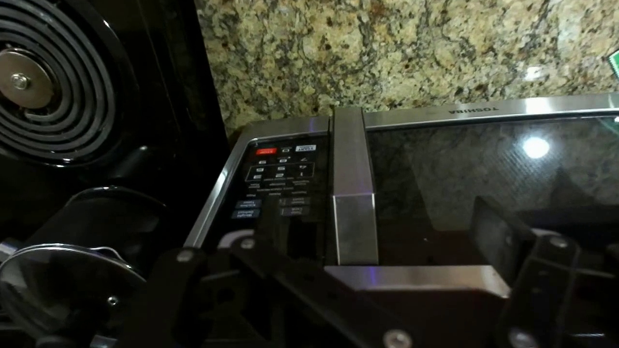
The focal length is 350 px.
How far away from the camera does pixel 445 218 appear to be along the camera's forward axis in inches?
9.84

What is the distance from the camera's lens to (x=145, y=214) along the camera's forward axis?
0.44m

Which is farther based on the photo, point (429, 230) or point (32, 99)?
point (32, 99)

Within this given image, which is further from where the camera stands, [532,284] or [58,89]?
[58,89]

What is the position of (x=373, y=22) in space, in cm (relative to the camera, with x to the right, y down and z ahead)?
(6.7, -16.4, 38.3)

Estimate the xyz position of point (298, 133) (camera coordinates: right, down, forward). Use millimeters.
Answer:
(-15, -44, 376)

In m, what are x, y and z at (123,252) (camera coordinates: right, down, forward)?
(-0.202, 0.083, 0.380)

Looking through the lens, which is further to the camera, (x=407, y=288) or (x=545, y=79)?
(x=545, y=79)

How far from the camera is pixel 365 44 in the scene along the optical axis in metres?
0.40

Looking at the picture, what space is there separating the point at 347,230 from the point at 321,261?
2.8 cm

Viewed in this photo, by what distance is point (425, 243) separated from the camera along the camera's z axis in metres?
0.23

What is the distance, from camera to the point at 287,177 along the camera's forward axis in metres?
0.31

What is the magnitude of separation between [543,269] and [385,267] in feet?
0.37

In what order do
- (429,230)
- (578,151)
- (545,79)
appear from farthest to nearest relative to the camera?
(545,79) > (578,151) > (429,230)

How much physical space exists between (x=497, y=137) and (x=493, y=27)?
0.431ft

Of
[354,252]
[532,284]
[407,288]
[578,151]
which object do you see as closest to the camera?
[532,284]

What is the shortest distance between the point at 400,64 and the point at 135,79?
289 mm

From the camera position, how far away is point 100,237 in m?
0.38

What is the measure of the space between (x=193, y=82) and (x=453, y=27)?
11.79 inches

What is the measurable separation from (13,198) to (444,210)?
0.53 m

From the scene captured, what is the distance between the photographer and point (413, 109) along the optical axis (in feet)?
1.29

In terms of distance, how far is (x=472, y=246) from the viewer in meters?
0.22

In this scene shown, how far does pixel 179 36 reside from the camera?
0.38 meters
